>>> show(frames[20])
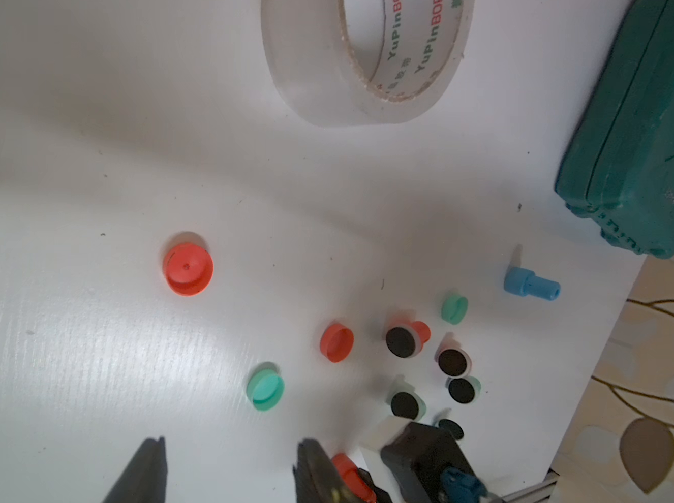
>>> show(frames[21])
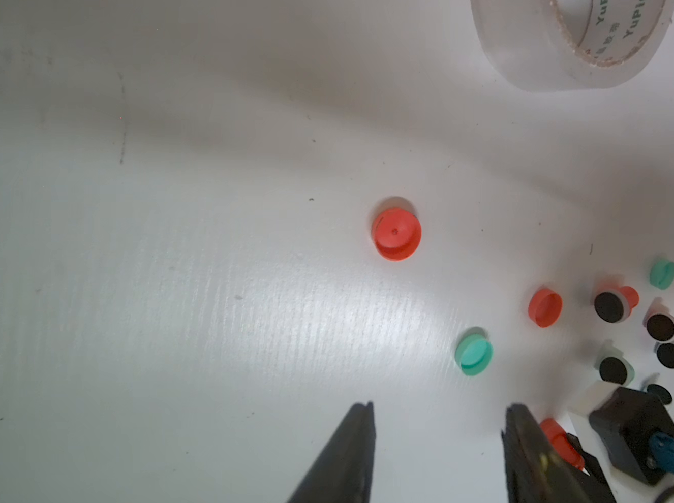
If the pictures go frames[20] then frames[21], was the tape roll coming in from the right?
no
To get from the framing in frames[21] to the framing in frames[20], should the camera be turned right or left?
right
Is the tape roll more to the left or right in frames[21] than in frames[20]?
right
